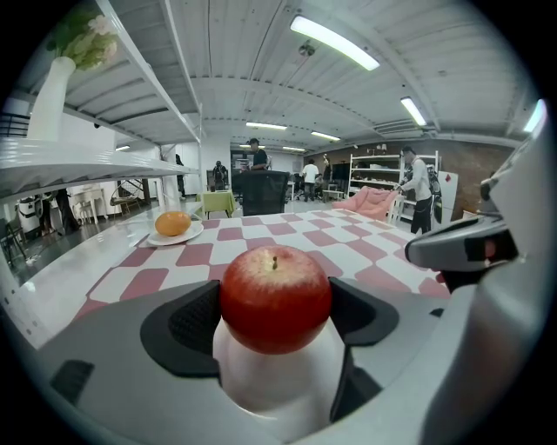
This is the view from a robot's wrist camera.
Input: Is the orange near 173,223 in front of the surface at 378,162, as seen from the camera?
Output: yep
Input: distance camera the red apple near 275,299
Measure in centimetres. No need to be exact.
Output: The red apple near 275,299 sits about 7 centimetres away.
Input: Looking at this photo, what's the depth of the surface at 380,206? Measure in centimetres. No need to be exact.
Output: 144 centimetres, roughly.
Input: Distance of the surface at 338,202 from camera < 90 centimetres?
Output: nope
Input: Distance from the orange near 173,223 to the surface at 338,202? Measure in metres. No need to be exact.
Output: 1.97 metres or so.
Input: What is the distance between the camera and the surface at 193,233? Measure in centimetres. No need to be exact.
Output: About 31 centimetres from the camera.
